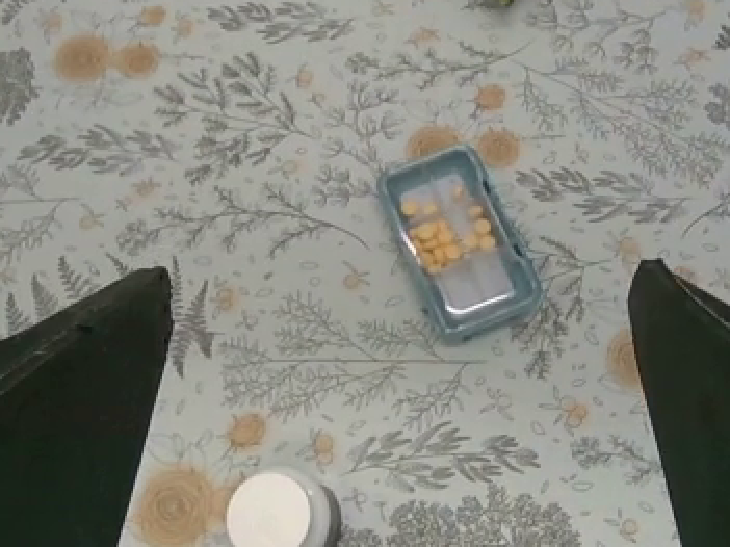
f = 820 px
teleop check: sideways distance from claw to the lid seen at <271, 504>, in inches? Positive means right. -2.4
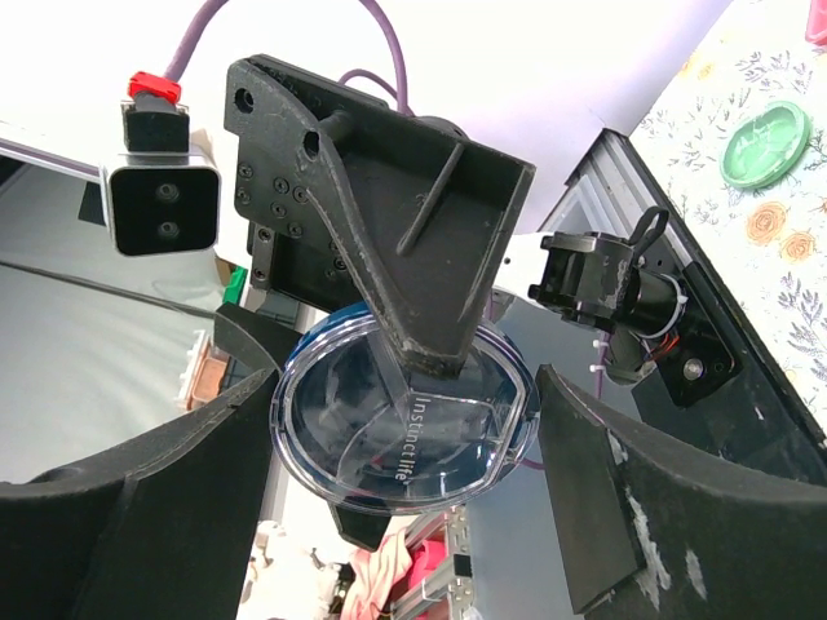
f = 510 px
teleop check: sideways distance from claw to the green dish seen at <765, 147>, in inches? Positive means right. 12.0
